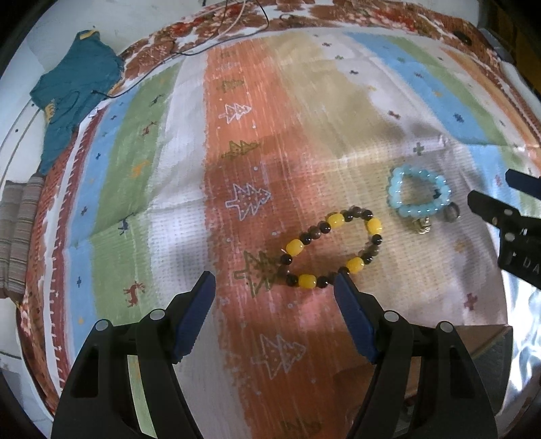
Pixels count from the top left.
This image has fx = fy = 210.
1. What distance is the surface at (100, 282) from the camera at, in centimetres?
The surface at (100, 282) sits about 17.7 centimetres away.
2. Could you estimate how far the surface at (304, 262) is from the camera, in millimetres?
It's 162 millimetres away.
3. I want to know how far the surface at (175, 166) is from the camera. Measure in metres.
Approximately 0.213 metres.
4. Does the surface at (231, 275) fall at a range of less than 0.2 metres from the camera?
Yep
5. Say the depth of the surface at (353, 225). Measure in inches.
It's roughly 6.6 inches from the lens.
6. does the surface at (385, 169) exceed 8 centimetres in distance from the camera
Yep
